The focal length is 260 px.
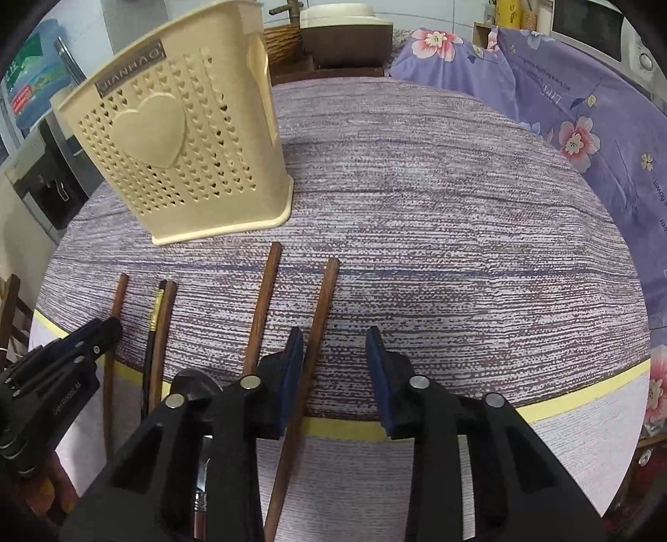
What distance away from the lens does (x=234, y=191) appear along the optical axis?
0.513ft

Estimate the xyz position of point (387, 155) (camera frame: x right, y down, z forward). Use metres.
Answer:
(0.051, -0.109, 0.226)

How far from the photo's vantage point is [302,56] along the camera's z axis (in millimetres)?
595

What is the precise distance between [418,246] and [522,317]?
0.277 ft

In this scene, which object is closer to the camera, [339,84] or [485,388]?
[485,388]

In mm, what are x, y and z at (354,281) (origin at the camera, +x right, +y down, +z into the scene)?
(13, 7, 154)

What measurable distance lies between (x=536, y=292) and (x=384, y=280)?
4.27 inches

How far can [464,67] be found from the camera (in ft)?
1.420

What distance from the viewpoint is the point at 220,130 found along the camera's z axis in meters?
0.117

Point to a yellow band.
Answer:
(584,400)

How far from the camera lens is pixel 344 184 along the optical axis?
20.5cm

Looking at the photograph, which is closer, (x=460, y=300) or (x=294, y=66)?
(x=460, y=300)

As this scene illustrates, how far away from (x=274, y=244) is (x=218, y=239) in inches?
2.10

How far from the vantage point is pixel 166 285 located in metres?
0.157

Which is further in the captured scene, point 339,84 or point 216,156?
point 339,84

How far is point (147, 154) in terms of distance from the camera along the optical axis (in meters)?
0.117

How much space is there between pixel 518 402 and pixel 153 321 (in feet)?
0.760

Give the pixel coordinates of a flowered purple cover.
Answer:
[563,104]

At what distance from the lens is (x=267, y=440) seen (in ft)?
0.346
